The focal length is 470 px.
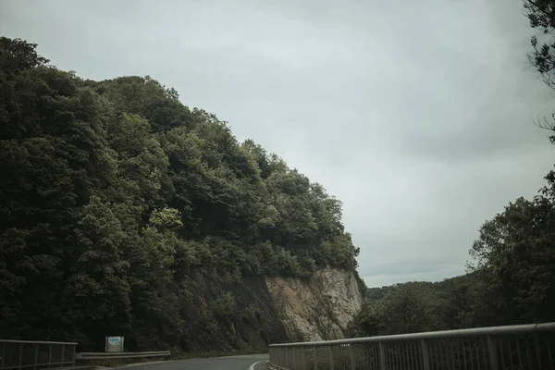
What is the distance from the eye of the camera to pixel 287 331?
61.1 m

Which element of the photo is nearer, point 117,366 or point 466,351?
point 466,351

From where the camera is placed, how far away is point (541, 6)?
44.6 feet

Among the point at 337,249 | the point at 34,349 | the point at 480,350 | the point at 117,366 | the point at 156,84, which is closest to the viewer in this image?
the point at 480,350

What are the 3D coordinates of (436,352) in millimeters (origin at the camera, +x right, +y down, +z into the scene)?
(2004, 2121, 5914)

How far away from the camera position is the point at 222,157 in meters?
67.6

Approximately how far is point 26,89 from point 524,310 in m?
38.2

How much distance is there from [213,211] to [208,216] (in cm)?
96

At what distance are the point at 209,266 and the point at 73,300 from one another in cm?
2500

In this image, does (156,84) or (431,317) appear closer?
(431,317)

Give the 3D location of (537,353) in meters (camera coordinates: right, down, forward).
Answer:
(2.32, 1.50, 4.17)

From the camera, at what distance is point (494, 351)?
4.68 m

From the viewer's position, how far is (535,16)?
544 inches

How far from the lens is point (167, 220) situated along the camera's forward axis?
44.1 meters

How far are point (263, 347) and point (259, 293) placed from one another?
25.1 ft

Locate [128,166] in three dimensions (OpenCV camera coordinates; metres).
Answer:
(-14.19, -1.80, 44.47)

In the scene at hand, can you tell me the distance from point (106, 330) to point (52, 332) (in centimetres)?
467

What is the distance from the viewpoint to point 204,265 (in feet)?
169

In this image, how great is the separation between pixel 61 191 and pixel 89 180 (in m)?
3.89

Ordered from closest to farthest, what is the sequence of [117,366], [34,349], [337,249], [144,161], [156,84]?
[34,349] → [117,366] → [144,161] → [156,84] → [337,249]

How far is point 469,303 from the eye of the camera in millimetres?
47719

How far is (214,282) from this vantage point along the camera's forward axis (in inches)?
2029

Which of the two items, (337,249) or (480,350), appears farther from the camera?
(337,249)
